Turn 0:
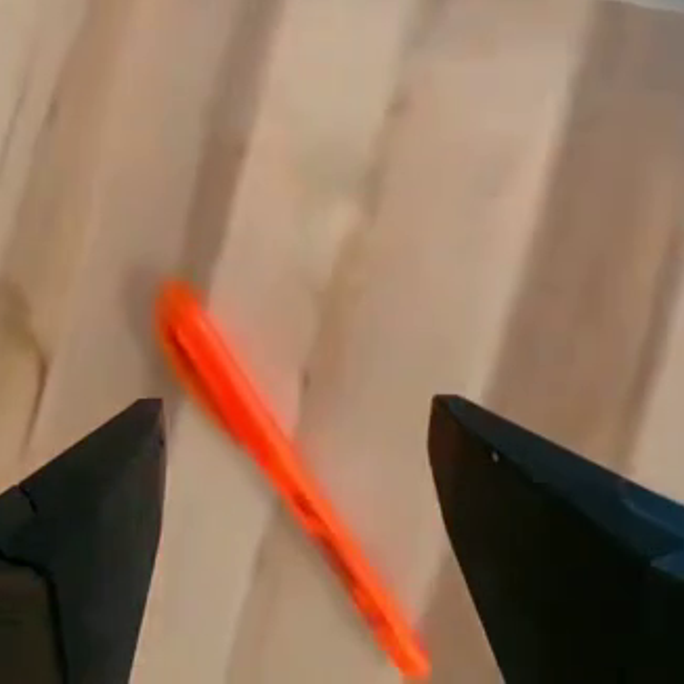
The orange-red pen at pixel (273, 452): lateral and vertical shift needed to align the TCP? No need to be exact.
That's 0 centimeters left and 6 centimeters down.

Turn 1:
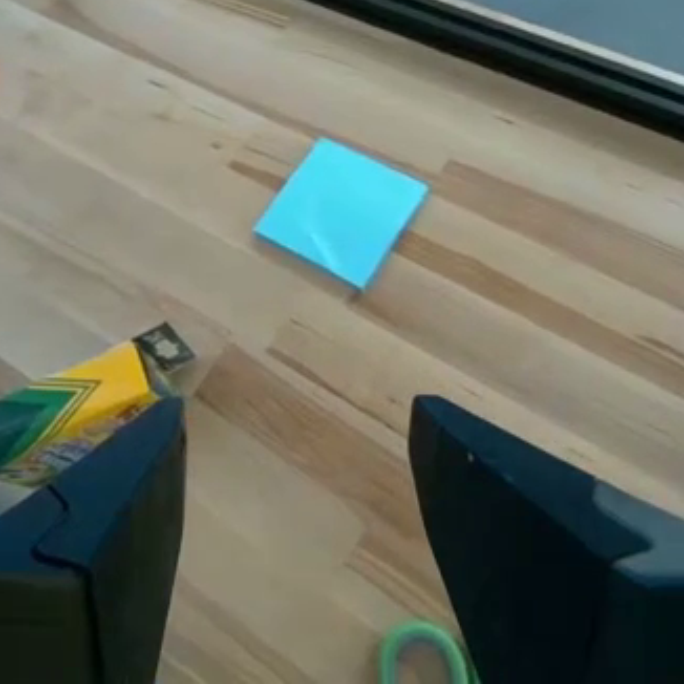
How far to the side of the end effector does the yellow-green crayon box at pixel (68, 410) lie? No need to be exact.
Looks like 9 centimeters left.

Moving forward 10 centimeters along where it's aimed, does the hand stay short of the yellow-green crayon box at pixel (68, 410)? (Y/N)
Y

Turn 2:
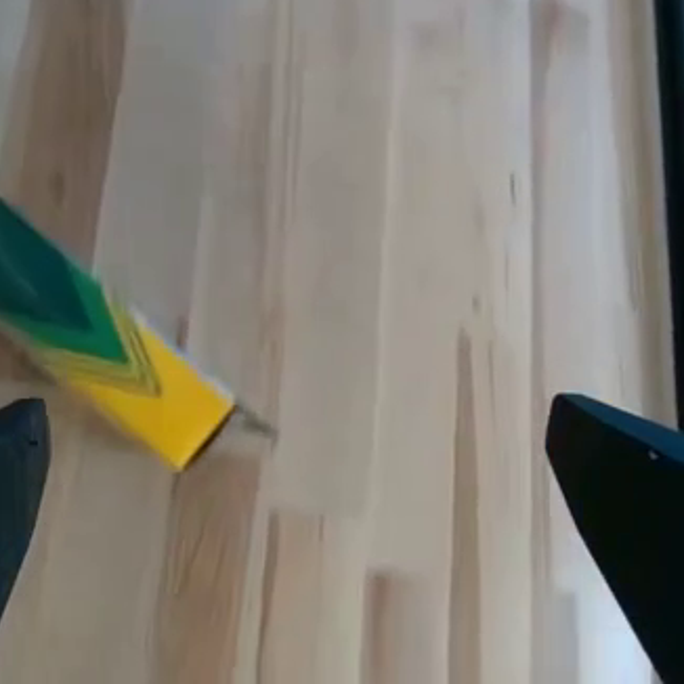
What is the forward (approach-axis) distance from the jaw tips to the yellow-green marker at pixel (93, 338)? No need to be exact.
10 centimeters.

